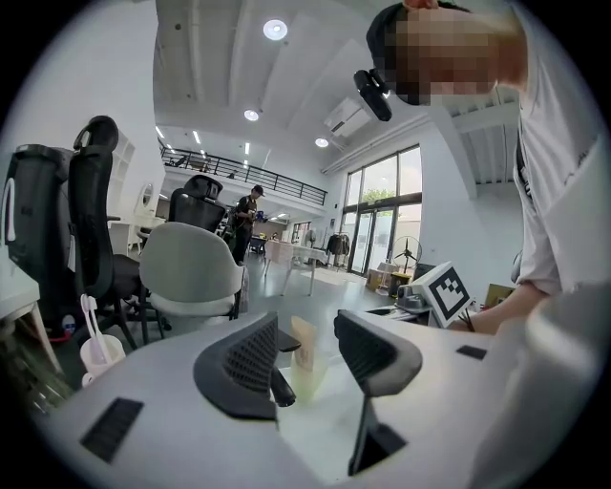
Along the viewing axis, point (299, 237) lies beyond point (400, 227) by 3.48 m.
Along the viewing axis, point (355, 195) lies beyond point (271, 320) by 5.33 m.
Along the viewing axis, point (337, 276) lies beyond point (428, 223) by 1.41 m.
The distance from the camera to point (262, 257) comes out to 4.93 m.
